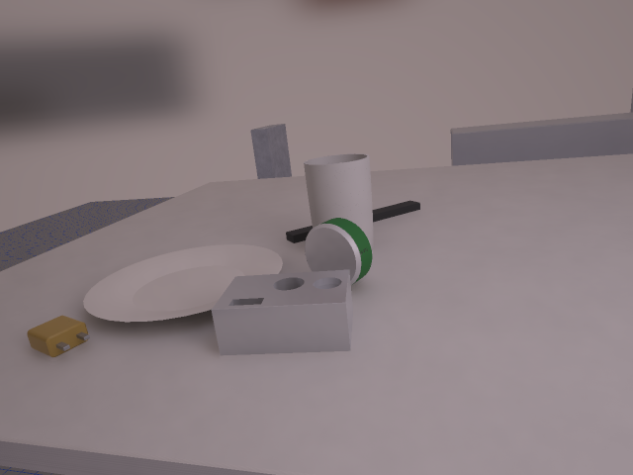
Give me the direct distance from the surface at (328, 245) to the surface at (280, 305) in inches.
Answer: 5.7
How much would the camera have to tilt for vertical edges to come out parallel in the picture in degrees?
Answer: 17
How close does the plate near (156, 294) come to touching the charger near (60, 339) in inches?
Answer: 0.6
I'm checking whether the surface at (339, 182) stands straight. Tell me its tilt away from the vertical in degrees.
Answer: 1
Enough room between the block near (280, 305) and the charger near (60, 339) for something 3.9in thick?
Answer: Yes
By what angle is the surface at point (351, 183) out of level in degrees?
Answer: 89
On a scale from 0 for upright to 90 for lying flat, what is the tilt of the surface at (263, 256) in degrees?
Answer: 74
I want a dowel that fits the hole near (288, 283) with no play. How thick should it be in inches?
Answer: 1.3
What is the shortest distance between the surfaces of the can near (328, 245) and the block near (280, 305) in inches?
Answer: 1.7
